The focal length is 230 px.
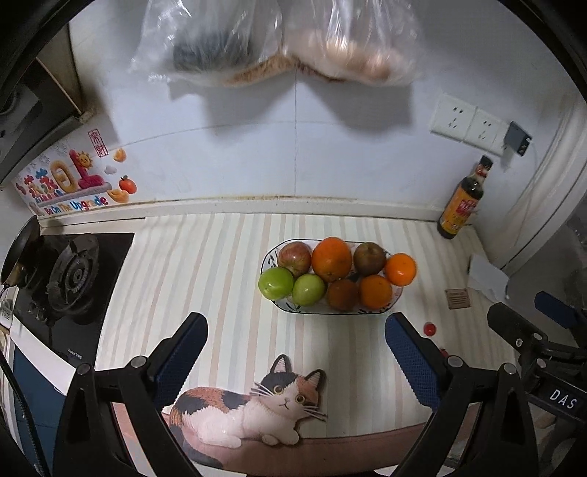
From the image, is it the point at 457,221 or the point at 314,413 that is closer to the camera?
the point at 314,413

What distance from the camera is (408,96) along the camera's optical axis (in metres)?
0.282

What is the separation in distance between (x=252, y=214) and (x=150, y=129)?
312mm

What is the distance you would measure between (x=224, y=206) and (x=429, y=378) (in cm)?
52.2

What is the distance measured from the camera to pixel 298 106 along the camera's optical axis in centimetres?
32.3

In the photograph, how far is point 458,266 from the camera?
44.5 cm

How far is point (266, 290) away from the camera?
35.2 centimetres

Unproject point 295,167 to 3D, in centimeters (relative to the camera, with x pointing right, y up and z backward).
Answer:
(0.2, 16.7, -43.5)

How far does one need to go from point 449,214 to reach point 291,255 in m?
0.398

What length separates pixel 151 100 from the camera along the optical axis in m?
0.283

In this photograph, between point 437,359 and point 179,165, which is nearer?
point 437,359

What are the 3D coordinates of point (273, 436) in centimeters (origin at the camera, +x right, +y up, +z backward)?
(-3.3, -29.8, -26.5)

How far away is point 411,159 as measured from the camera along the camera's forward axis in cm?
39.5

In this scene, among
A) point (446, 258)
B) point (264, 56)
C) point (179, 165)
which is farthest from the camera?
point (446, 258)

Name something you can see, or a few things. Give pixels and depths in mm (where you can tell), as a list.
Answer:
- oval patterned plate (382, 310): 366 mm
- gas stove (70, 279)
- cat-shaped mat (253, 407): 294 mm

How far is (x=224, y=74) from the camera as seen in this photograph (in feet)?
0.705

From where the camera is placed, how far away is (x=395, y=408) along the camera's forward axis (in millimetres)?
284

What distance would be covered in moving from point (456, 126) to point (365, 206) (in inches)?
11.18
